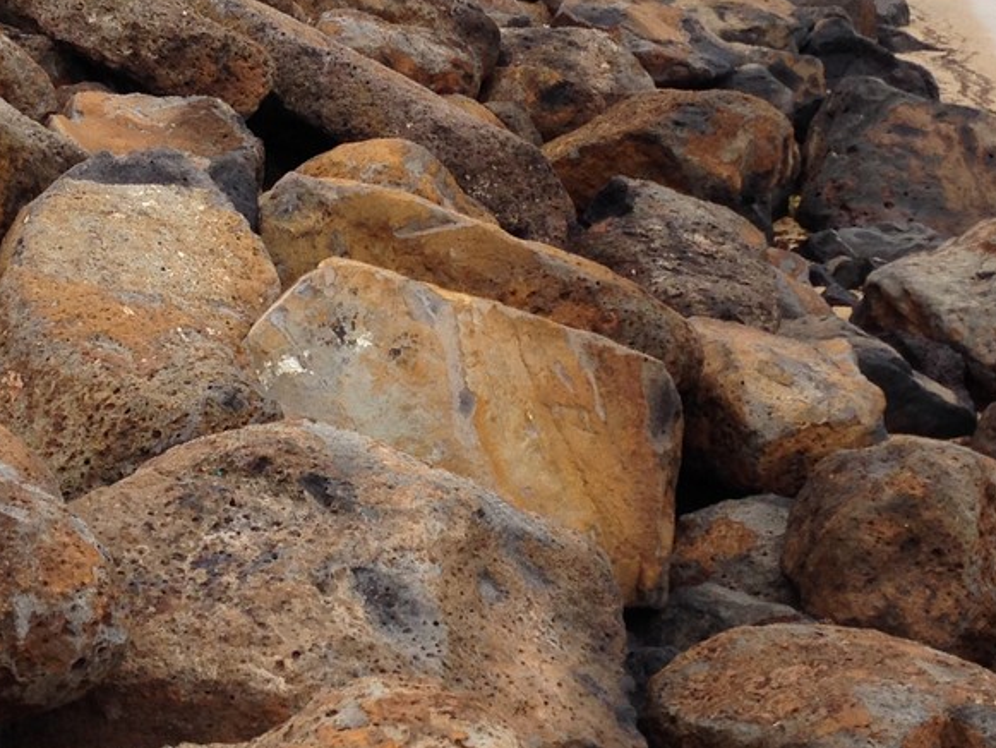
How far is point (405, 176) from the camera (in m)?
3.656
